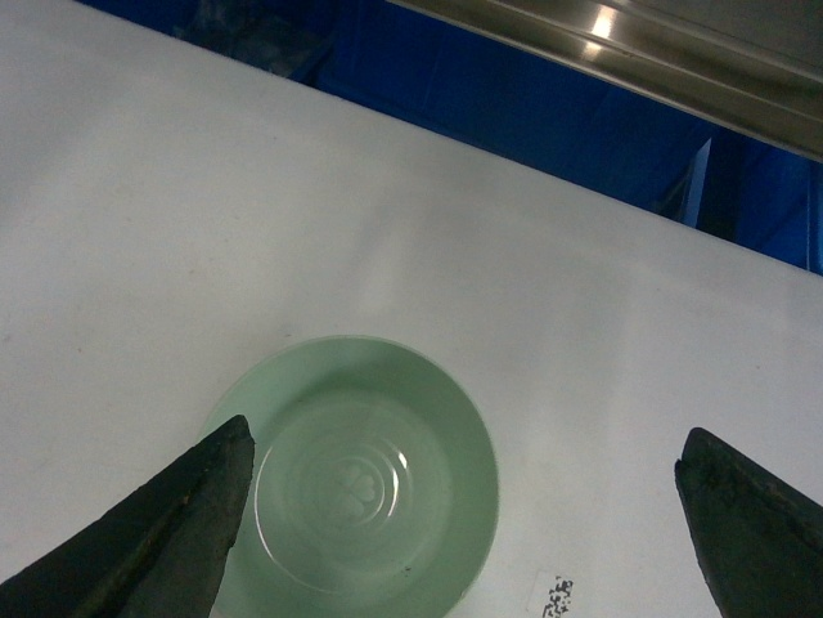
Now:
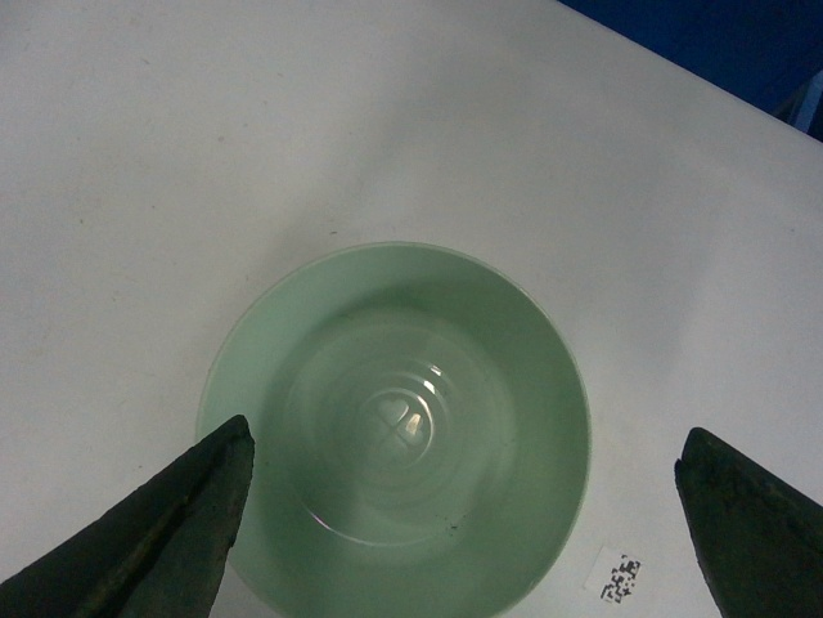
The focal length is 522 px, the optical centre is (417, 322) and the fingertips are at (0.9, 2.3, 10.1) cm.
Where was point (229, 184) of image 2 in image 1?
[200, 307]
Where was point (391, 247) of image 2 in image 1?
[334, 341]
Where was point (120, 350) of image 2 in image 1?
[114, 451]
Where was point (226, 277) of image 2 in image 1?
[201, 380]
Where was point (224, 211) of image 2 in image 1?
[197, 328]
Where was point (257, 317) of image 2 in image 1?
[228, 407]
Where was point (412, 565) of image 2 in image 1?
[372, 606]
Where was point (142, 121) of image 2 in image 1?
[126, 265]
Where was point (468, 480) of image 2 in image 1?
[416, 528]
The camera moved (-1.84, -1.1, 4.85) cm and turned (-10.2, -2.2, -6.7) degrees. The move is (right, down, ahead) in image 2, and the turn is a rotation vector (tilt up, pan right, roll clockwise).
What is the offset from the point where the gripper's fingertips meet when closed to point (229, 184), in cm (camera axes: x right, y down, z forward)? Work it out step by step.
Same point in image 1: (200, 307)
Lens distortion: small
Without the rotation = (200, 307) rotated by (10.2, 2.2, 6.7) degrees = (227, 189)
Parallax in y = 189 - 184 = 5 px, too small to triangulate
Depth: about 20.6 cm
Right of the camera = (x - centre x) * depth / focal length = (229 - 417) * 20.6 / 522 = -7.4 cm
Down from the camera = (y - centre y) * depth / focal length = (184 - 322) * 20.6 / 522 = -5.4 cm
Offset = (right, down, depth) - fingertips = (-7.4, -5.4, 20.6) - (0.9, 2.3, 10.1) = (-8.3, -7.7, 10.5) cm
Between the fingers? no
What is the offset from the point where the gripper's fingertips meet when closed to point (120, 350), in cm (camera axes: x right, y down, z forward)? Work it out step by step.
Same point in image 1: (114, 451)
Lens distortion: small
Without the rotation = (114, 451) rotated by (10.2, 2.2, 6.7) degrees = (139, 321)
Parallax in y = 321 - 350 = -29 px
Pixels from centre = 321 - 322 = -1 px
Depth = (focal length * move down - pixels from centre * move ahead) / parallax = (522 * (-1.1) - (-1) * 4.85) / (-29) = (-574.2 - (-4.85)) / (-29) = -569.35 / (-29) = 19.6 cm
Right of the camera = (x - centre x) * depth / focal length = (120 - 417) * 19.6 / 522 = -11.2 cm
Down from the camera = (y - centre y) * depth / focal length = (350 - 322) * 19.6 / 522 = 1.1 cm
Offset = (right, down, depth) - fingertips = (-11.2, 1.1, 19.6) - (0.9, 2.3, 10.1) = (-12.1, -1.2, 9.5) cm
Between the fingers? no
